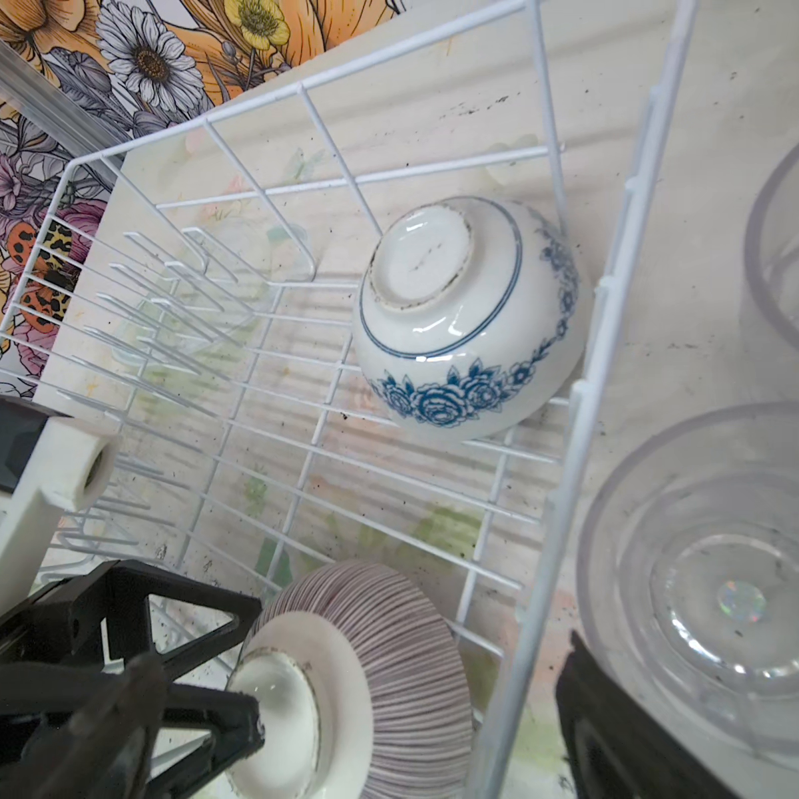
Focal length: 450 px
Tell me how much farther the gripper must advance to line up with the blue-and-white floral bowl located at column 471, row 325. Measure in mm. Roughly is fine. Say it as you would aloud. One hundred nine millimetres
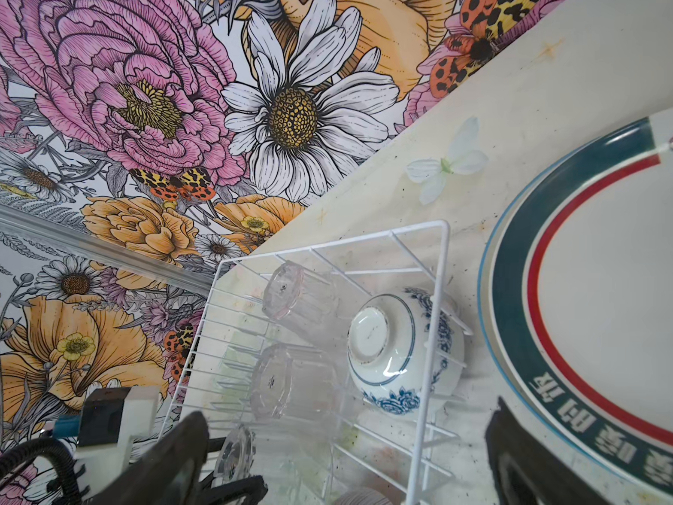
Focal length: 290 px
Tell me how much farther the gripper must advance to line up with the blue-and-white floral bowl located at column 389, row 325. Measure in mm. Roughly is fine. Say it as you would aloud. One hundred twenty-seven millimetres
